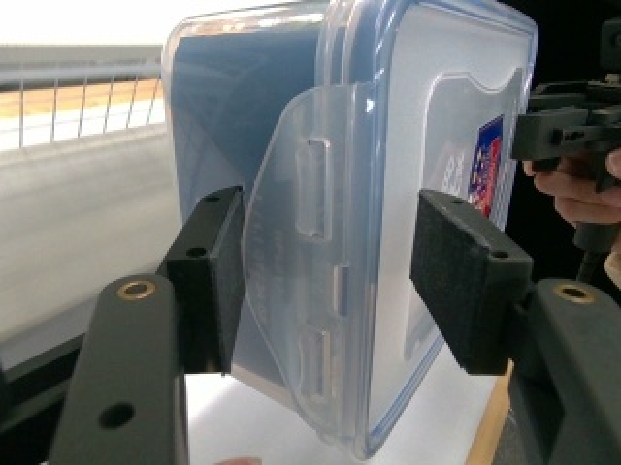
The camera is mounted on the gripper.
I want to know how far the point at x=363, y=39 is from the camera.
A: 2 inches
B: 4 inches
-> B
Depth of the point at x=152, y=161 from the viewer?
A: 17 inches
B: 34 inches
-> A
Checking: how far is the point at x=152, y=161 from the point at x=544, y=318?
A: 17 inches
B: 25 inches
-> A
Estimate the camera's range to the point at x=451, y=88.
A: 4 inches
B: 6 inches
-> B
Please determine whether the point at x=544, y=318 is closer to the camera than the point at x=70, y=289.
A: No
B: Yes
-> B
Compute the depth difference, the point at x=420, y=138 minus the point at x=224, y=330. Measure in inches. Round it.
-> 2 inches
